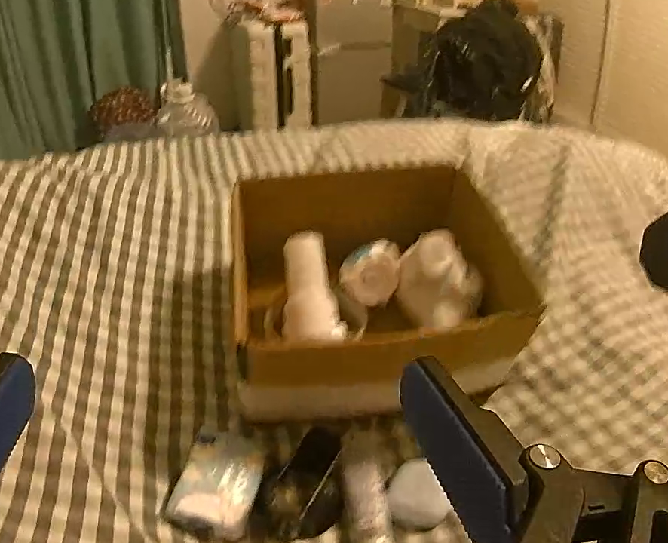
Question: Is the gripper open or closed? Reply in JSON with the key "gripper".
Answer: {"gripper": "open"}

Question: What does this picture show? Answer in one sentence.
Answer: A gripper is held over a checked cloth where an open cardboard box contains several whitish items, with more small items lying in front of it.

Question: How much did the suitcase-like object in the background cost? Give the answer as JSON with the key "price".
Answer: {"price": "cannot tell from the photo"}

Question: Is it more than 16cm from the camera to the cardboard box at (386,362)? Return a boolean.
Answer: True

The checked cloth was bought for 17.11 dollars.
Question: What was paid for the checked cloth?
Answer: 17.11 dollars

